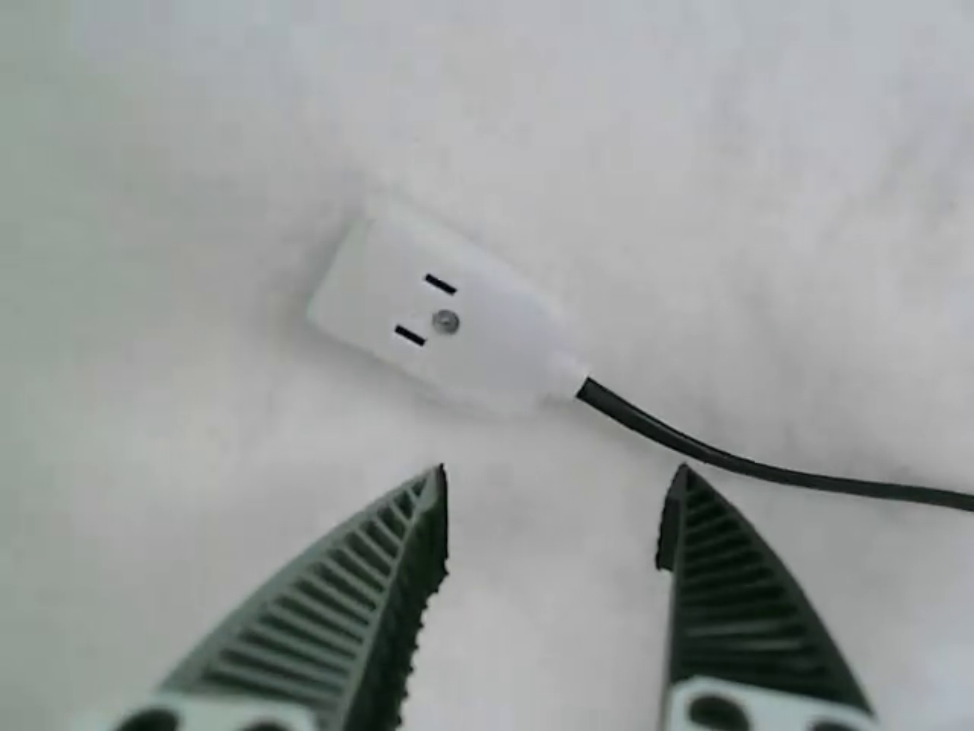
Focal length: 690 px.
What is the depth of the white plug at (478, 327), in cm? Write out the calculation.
True size ≈ 5.3 cm
Opposite edges: (336, 252), (583, 382)
Size in the image = √((583 - 336)² + (382 - 252)²) = 279 px
Distance from the camera = focal length · true size / size in the image = 690 · 5.3 / 279 = 13.1 cm
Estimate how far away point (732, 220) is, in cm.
13.0
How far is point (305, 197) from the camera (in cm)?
13.2
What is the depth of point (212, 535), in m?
0.159
